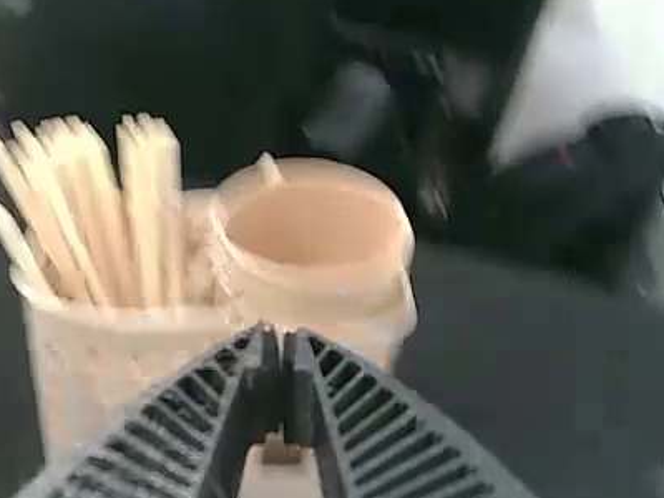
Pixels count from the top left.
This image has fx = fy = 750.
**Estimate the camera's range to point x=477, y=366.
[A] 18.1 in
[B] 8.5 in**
A

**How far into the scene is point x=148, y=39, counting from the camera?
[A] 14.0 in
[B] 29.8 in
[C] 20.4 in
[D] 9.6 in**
B

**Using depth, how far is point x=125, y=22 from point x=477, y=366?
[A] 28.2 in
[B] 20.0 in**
B

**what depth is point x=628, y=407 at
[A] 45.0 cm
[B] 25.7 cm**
A

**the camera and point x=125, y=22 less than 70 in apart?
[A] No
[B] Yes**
B

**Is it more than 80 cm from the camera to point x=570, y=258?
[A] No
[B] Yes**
B

